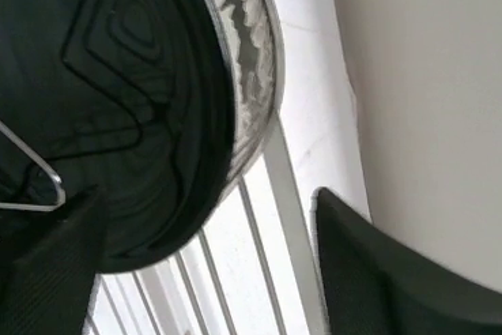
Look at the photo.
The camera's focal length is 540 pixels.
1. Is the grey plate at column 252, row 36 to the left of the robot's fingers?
No.
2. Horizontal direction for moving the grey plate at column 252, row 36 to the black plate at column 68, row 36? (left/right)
Left.
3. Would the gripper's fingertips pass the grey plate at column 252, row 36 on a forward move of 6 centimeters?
Yes.
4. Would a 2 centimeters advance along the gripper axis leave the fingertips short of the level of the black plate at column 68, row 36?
Yes.
